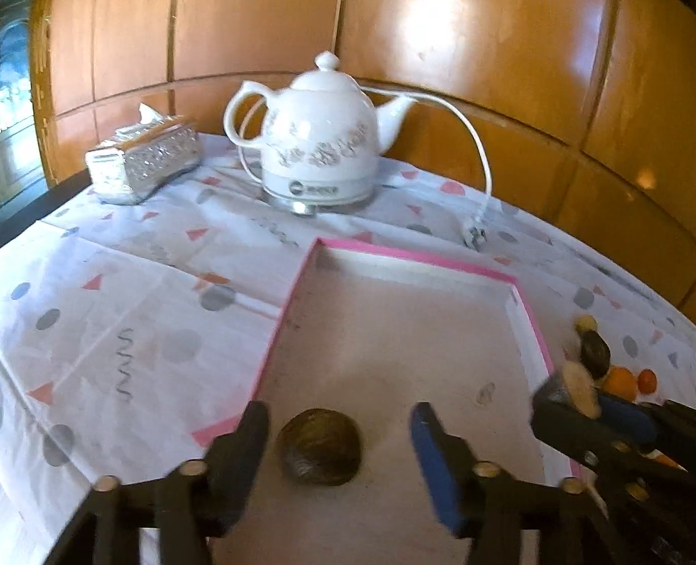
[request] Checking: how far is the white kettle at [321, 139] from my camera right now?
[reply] 31.3 centimetres
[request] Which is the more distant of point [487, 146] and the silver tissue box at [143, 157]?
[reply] point [487, 146]
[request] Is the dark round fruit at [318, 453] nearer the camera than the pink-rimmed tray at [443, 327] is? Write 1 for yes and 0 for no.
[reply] 1
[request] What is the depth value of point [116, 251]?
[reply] 28.0 centimetres
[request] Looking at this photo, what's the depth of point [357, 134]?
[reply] 32.2 centimetres
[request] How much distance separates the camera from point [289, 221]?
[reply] 33.5 centimetres
